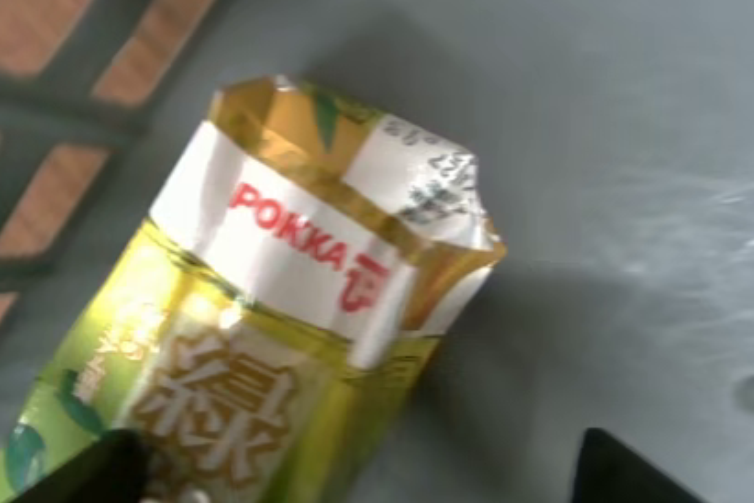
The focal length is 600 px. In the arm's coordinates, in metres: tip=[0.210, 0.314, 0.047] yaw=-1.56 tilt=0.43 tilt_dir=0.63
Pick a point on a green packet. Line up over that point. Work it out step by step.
Green packet: pixel (299, 160)
Going straight down, the gripper lands at: (343, 463)
Gap right in the image ~ -0.004 m
Gap up in the image ~ 0.047 m
Image right, in the arm's axes = (cos(yaw), sin(yaw)) = (cos(-1.56), sin(-1.56)) = (0.011, -1.000)
Image up, in the arm's axes = (-sin(yaw), cos(yaw)) = (1.000, 0.011)
Move = gap right * image right + gap up * image up = -0.004 * (0.011, -1.000) + 0.047 * (1.000, 0.011) = (0.047, 0.005) m
New position = tip + move = (0.210, 0.314) + (0.047, 0.005) = (0.257, 0.319) m
Distance to move = sqrt(0.047**2 + 0.005**2) = 0.047 m
Lined up to begin with (within 0.02 m)? 0.047 >= 0.02, so no
